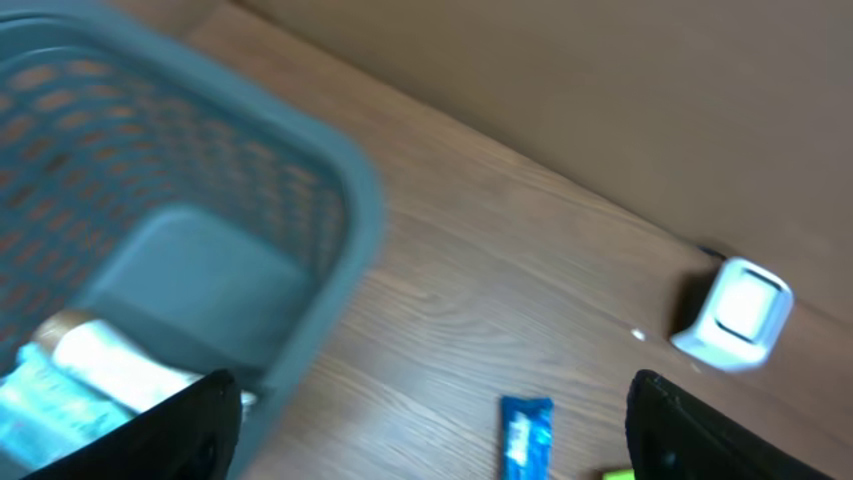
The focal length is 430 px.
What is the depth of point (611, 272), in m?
0.608
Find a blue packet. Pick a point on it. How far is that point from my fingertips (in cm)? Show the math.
Where the fingertips would meet: at (423, 394), depth: about 9.5 cm
Blue packet: at (525, 414), depth: about 49.9 cm
Forward = object depth - fingertip depth = 49.9 - 9.5 = 40.4 cm
Right of the fingertips: about 11.4 cm
Down from the fingertips: about 16.6 cm
Total distance = sqrt(forward^2 + right^2 + down^2) = sqrt(40.4^2 + 11.4^2 + 16.6^2) = 45.1 cm
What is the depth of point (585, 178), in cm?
63.7
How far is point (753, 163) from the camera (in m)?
0.494
